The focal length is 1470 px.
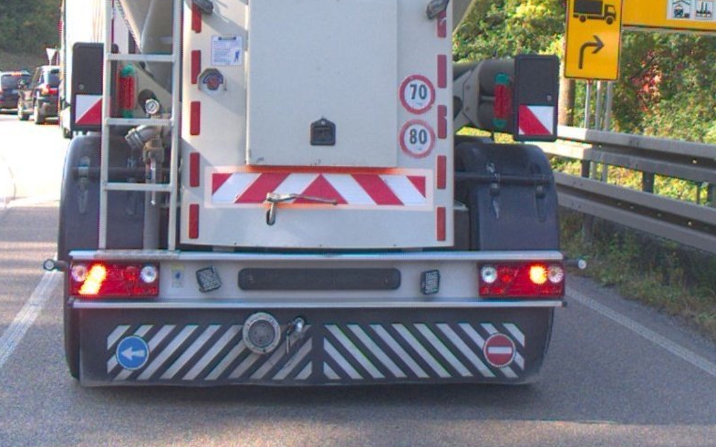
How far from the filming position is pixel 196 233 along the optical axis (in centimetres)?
713

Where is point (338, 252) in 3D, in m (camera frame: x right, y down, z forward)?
(-0.12, 0.17, 8.96)

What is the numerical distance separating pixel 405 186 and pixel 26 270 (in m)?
5.79

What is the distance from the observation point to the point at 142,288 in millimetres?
6991

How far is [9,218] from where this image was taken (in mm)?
16736

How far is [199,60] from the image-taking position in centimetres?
717

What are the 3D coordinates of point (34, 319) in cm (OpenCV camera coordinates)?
(-210, 59, 959)

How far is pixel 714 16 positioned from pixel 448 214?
11386mm

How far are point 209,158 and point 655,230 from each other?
18.2 feet

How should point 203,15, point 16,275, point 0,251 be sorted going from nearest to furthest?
point 203,15 → point 16,275 → point 0,251

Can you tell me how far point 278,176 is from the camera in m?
7.06

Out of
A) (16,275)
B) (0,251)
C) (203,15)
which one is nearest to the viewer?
(203,15)

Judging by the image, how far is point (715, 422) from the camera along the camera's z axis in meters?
7.14

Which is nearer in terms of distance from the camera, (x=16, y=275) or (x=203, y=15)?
(x=203, y=15)

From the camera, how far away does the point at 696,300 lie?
10.5 meters

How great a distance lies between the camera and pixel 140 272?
7104 mm

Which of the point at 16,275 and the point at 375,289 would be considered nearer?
the point at 375,289

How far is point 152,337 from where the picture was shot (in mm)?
7103

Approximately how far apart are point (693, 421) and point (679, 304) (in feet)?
11.5

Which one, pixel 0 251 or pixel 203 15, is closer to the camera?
pixel 203 15

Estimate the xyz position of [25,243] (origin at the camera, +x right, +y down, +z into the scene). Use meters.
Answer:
(-3.19, 0.18, 14.17)

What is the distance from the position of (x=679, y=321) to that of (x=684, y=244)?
65.6 inches

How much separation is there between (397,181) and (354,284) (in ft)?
1.71
